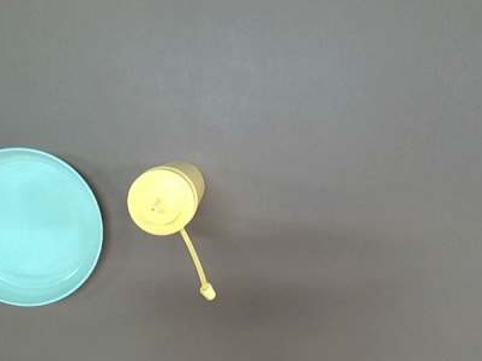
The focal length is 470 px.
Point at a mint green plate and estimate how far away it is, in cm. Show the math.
Pixel: (22, 214)
Opposite edges: (22, 149), (22, 305)
Size in pixels = 305 - 149 = 156 px
Real size ≈ 19.5 cm
Depth = focal length × real size / size in pixels = 470 × 19.5 / 156 = 58.8 cm
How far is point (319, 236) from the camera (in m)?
0.596
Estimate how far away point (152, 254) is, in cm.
60.0
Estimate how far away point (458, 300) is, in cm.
60.9
